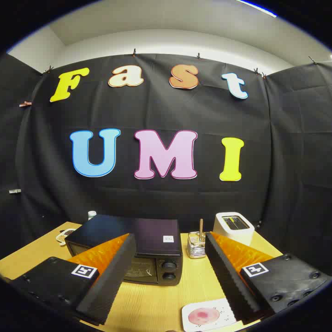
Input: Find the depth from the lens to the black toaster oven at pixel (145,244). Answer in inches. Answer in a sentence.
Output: The camera sees the black toaster oven at pixel (145,244) at a depth of 13.3 in.
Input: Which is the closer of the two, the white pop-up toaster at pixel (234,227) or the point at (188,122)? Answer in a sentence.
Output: Looking at the white pop-up toaster at pixel (234,227) and the point at (188,122), what sits nearer the lens is the white pop-up toaster at pixel (234,227).
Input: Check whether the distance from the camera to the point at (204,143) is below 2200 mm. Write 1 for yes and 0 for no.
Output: 1
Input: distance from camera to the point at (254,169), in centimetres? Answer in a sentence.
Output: The distance from the camera to the point at (254,169) is 90.9 cm.
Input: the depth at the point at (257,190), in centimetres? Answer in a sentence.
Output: The estimated depth of the point at (257,190) from the camera is 91.2 cm.
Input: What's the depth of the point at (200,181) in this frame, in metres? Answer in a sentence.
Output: The point at (200,181) is at a depth of 0.873 m.
